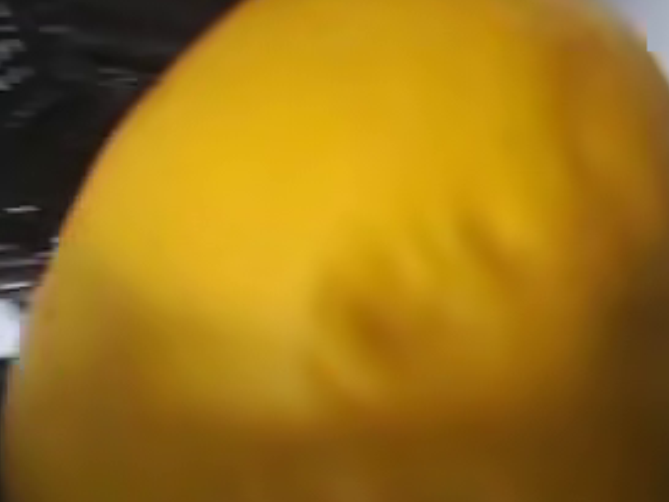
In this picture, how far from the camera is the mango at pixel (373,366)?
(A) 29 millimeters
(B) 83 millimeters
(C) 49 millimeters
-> B
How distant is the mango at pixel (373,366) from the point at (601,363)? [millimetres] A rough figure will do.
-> 17 millimeters
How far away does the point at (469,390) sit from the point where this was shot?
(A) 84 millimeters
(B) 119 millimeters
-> A
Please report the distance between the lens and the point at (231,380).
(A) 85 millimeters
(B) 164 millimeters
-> A
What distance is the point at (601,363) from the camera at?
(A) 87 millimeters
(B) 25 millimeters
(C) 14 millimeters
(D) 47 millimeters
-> A
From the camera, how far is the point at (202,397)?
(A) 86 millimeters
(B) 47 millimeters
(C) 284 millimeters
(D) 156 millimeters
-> A
